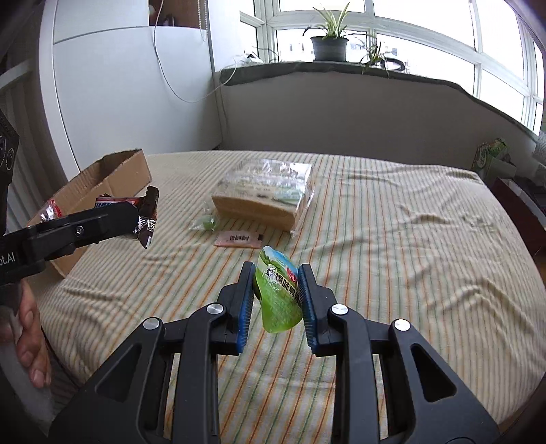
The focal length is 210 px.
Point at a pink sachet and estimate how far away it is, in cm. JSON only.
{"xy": [238, 239], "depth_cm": 20.9}
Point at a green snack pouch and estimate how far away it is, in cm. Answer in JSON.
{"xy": [280, 293], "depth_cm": 9.8}
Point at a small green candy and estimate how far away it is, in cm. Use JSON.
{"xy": [206, 222], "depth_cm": 23.5}
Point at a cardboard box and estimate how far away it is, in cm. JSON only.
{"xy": [113, 178], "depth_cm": 24.4}
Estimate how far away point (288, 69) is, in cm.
59.7
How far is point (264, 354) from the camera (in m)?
0.119
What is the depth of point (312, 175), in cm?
24.1
